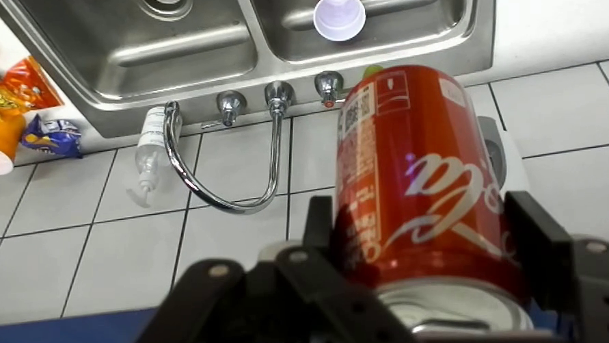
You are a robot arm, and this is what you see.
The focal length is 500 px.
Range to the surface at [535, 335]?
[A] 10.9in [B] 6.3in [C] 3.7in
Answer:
[C] 3.7in
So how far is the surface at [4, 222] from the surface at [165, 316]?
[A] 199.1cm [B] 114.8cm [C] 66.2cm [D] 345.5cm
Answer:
[B] 114.8cm
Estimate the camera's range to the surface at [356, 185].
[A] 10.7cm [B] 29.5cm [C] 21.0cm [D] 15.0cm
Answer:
[D] 15.0cm
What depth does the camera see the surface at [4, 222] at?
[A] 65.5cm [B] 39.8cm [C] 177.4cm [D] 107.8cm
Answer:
[D] 107.8cm
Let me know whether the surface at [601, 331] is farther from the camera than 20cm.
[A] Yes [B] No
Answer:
[B] No
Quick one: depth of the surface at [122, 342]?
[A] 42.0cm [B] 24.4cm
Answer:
[A] 42.0cm
